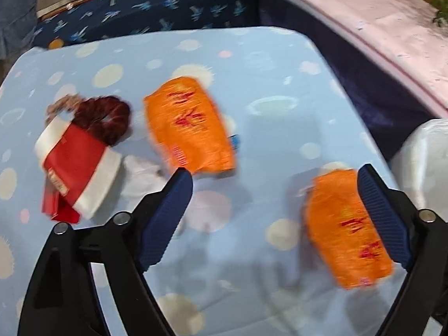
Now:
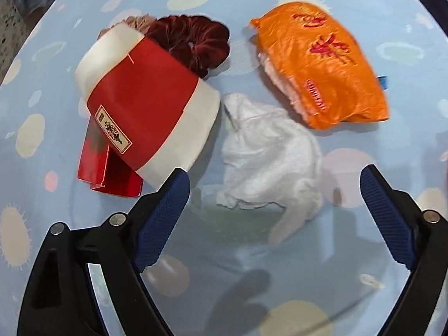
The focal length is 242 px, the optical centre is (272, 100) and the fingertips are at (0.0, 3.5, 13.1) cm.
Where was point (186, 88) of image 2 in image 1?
[97, 155]
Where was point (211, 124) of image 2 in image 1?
[113, 177]
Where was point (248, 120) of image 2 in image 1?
[135, 174]
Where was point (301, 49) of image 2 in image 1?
[168, 123]
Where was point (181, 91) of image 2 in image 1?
[93, 158]
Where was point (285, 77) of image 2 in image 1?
[159, 143]
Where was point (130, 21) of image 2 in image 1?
[66, 99]
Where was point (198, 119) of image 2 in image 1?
[105, 174]
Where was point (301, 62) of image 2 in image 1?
[168, 132]
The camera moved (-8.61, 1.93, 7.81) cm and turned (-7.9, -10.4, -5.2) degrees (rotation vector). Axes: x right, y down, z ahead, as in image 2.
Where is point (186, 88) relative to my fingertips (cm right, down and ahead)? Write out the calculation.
Match in image 1: (97, 155)
Lens distortion: too large to triangulate
Depth by eye ~ 14.2 cm
Right of the camera ~ -5.3 cm
Down from the camera ~ -0.8 cm
From the fingertips = (right, down, depth) - fingertips = (-5.3, -0.8, 14.2) - (0.0, 3.5, 13.1) = (-5.3, -4.3, 1.1) cm
Is that point where the fingertips would close? no
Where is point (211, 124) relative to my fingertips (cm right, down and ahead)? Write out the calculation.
Match in image 1: (113, 177)
Lens distortion: too large to triangulate
Depth by eye ~ 14.6 cm
Right of the camera = (x - centre x) * depth / focal length = (211 - 272) * 14.6 / 242 = -3.7 cm
Down from the camera = (y - centre y) * depth / focal length = (124 - 100) * 14.6 / 242 = 1.4 cm
From the fingertips = (right, down, depth) - fingertips = (-3.7, 1.4, 14.6) - (0.0, 3.5, 13.1) = (-3.7, -2.1, 1.5) cm
Is that point where the fingertips would close? no
